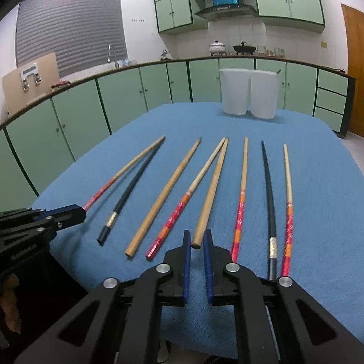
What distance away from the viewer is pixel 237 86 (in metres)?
0.36

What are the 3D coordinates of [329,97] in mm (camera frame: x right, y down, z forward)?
(1553, -957, 1164)

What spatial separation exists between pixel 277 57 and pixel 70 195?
212.7 cm

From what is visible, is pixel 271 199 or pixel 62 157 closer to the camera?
pixel 271 199

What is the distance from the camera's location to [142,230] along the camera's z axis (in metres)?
0.16

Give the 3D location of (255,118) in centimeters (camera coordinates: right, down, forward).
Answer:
(18.0, -16.1, 38.1)

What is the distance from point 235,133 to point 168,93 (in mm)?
1897

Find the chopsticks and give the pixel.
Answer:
(168, 190)

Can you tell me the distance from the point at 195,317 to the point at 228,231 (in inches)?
3.35

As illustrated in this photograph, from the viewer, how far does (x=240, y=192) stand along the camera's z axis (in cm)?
18.9

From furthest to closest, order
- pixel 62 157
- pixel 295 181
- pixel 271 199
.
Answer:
1. pixel 62 157
2. pixel 295 181
3. pixel 271 199

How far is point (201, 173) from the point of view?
22.5 cm

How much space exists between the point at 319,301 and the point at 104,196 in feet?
0.90

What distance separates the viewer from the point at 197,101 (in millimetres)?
2294

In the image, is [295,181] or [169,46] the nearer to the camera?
[295,181]

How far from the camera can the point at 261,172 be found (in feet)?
0.71

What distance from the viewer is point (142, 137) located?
0.37m

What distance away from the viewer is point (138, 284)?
67mm
